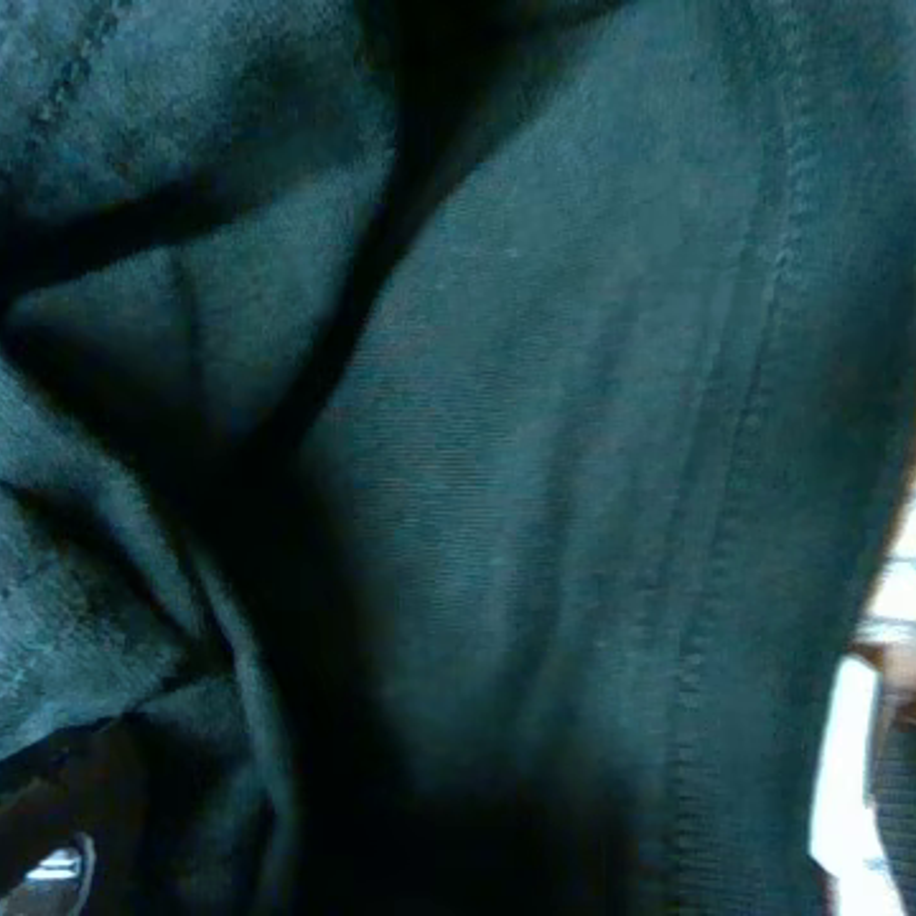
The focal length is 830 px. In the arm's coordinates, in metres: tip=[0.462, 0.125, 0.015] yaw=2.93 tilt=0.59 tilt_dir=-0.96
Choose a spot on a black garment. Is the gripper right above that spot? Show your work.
Black garment: at (316, 342)
Where the gripper would land: (559, 715)
Gap right in the image ≈ -0.034 m
Gap up in the image ≈ 0.050 m
Image right, in the arm's axes = (cos(yaw), sin(yaw)) = (cos(2.93), sin(2.93)) = (-0.978, 0.210)
Image up, in the arm's axes = (-sin(yaw), cos(yaw)) = (-0.210, -0.978)
Move = gap right * image right + gap up * image up = -0.034 * (-0.978, 0.210) + 0.050 * (-0.210, -0.978) = (0.023, -0.056) m
New position = tip + move = (0.462, 0.125) + (0.023, -0.056) = (0.485, 0.069) m
Length of the move = sqrt(0.023^2 + (-0.056)^2) = 0.061 m
Lined up (within 0.02 m)? 0.061 >= 0.02, so no
